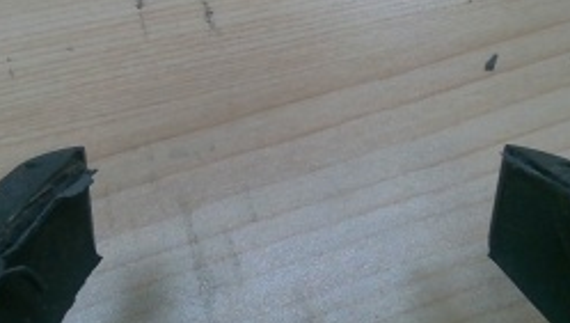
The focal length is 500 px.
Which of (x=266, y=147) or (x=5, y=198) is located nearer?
(x=5, y=198)

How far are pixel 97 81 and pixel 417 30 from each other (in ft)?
0.330

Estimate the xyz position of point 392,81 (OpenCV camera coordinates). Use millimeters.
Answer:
(31, -24, 149)

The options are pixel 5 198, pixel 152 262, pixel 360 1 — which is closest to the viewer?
pixel 5 198

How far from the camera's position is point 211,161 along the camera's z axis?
5.25 inches

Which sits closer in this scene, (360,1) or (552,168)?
(552,168)

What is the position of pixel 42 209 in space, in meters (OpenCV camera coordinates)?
(-0.038, 0.007, 0.074)

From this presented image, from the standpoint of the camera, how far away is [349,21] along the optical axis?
16.0 centimetres

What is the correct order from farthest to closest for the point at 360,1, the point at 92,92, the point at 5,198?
the point at 360,1, the point at 92,92, the point at 5,198

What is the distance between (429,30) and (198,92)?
0.247 ft

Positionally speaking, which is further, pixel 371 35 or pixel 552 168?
pixel 371 35

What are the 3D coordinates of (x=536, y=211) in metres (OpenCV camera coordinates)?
(0.042, 0.008, 0.087)

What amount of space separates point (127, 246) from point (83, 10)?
0.277ft

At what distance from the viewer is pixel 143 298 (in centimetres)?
11.5

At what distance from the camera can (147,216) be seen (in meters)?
0.125

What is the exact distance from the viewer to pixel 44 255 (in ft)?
0.241

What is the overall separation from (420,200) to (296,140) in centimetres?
3.6

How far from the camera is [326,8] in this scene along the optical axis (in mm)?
162

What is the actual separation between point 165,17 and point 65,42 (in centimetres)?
3.3

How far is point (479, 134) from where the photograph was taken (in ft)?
0.467

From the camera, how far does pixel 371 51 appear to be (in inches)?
6.07

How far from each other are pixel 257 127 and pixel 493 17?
0.282ft

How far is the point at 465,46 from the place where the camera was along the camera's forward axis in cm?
15.7
